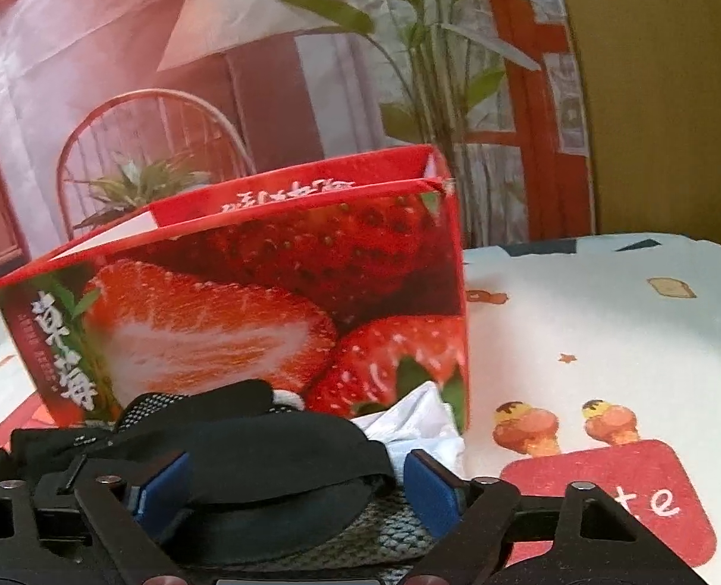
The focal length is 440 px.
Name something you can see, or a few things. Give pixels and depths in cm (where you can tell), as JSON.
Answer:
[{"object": "white cloth", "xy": [412, 425], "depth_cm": 17.9}, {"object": "open strawberry box", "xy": [257, 305], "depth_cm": 20.9}, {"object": "black sleep mask", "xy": [271, 460]}]

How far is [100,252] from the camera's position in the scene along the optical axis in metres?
0.211

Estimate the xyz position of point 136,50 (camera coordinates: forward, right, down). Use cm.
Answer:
(59.4, -34.8, -41.8)

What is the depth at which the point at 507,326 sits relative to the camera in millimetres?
326

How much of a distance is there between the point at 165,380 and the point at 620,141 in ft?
2.118

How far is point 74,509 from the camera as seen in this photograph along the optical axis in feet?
0.223

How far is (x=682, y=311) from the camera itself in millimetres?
295

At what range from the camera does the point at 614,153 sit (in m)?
0.557

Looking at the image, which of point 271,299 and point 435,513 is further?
point 271,299

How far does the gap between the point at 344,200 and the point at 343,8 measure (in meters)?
0.527

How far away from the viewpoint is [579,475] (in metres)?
0.178

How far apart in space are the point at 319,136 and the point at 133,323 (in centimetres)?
48.5

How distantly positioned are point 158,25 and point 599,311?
721 millimetres

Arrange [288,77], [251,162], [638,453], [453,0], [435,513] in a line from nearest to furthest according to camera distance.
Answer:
1. [435,513]
2. [638,453]
3. [453,0]
4. [288,77]
5. [251,162]

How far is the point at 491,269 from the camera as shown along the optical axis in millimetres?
444

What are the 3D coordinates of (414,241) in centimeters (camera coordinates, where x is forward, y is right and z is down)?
(18.6, 2.3, -2.2)

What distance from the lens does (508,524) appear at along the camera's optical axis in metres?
0.074
